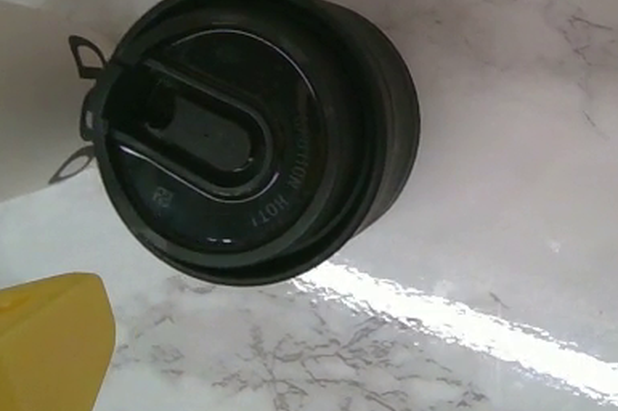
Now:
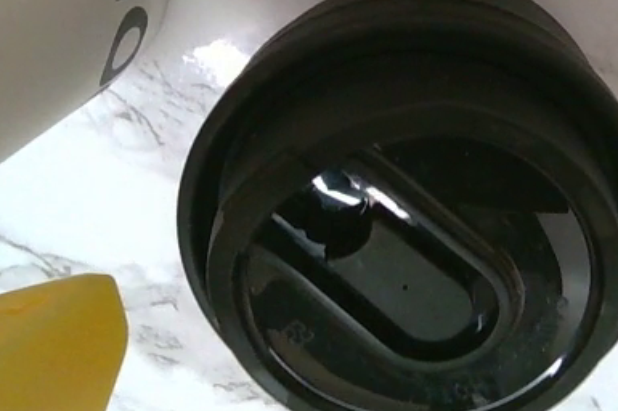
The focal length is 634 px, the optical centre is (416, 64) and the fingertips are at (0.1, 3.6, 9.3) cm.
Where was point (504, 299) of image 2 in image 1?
[265, 125]
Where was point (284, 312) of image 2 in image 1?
[150, 181]
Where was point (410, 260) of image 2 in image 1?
[204, 116]
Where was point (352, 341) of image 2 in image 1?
[192, 188]
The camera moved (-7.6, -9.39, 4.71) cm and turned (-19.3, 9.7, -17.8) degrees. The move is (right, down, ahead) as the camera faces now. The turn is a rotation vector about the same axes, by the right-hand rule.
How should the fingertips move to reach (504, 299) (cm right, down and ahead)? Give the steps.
Same point in image 1: (265, 125)
Lens distortion: small
Without the rotation = (265, 125) rotated by (19.3, -9.7, 17.8) degrees = (160, -165)
Shift in y = -165 - 299 = -464 px
Pixels from centre = -165 - 64 = -229 px
Depth = (focal length * move down - pixels from centre * move ahead) / shift = (634 * (-9.39) - (-229) * 4.71) / (-464) = (-5953.26 - (-1078.59)) / (-464) = -4874.67 / (-464) = 10.5 cm
Right of the camera = (x - centre x) * depth / focal length = (504 - 416) * 10.5 / 634 = 1.5 cm
Down from the camera = (y - centre y) * depth / focal length = (299 - 64) * 10.5 / 634 = 3.9 cm
Offset = (right, down, depth) - fingertips = (1.5, 3.9, 10.5) - (0.1, 3.6, 9.3) = (1.4, 0.3, 1.2) cm
Between the fingers? maybe
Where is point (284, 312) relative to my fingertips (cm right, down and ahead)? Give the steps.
Same point in image 1: (150, 181)
Lens distortion: small
Without the rotation = (150, 181) rotated by (19.3, -9.7, 17.8) degrees = (16, -146)
Shift in y = -146 - 312 = -458 px
Pixels from centre = -146 - 64 = -210 px
Depth = (focal length * move down - pixels from centre * move ahead) / shift = (634 * (-9.39) - (-210) * 4.71) / (-458) = (-5953.26 - (-989.1)) / (-458) = -4964.16 / (-458) = 10.8 cm
Right of the camera = (x - centre x) * depth / focal length = (284 - 416) * 10.8 / 634 = -2.2 cm
Down from the camera = (y - centre y) * depth / focal length = (312 - 64) * 10.8 / 634 = 4.2 cm
Offset = (right, down, depth) - fingertips = (-2.2, 4.2, 10.8) - (0.1, 3.6, 9.3) = (-2.3, 0.6, 1.5) cm
Between the fingers? maybe
